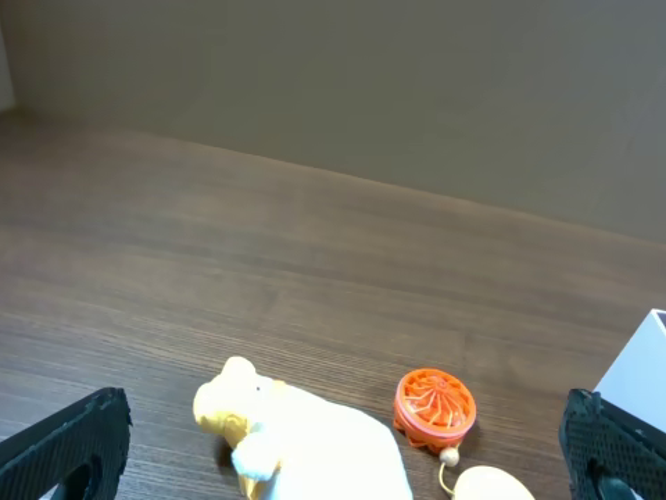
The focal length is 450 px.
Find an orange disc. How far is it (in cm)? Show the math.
Location: (434, 407)
Opposite edges: (394, 398), (474, 421)
Span in the image = sqrt((474 - 394)**2 + (421 - 398)**2) = 83 px
Physical span ~ 5.2 cm
Distance from the camera = focal length * physical span / span in the image = 450 * 5.2 / 83 = 28.2 cm
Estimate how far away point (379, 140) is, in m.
0.597
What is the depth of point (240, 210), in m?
0.501
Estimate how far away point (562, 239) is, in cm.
56.9
